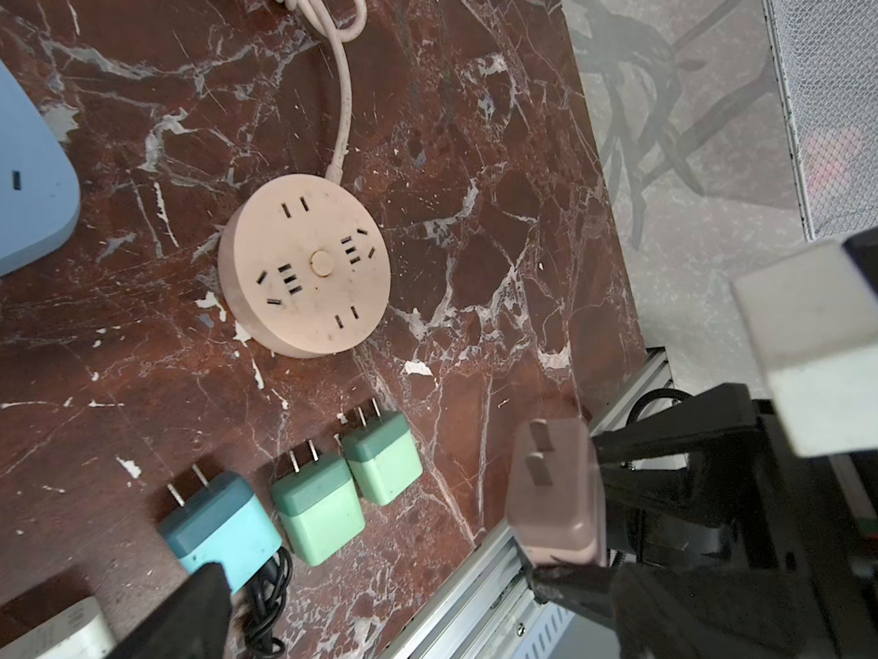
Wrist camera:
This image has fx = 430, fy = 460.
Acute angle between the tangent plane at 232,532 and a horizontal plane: 6 degrees
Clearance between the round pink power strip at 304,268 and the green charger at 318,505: 1.9 inches
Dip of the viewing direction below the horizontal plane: 47 degrees
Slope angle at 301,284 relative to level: 2 degrees
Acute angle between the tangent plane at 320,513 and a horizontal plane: 3 degrees
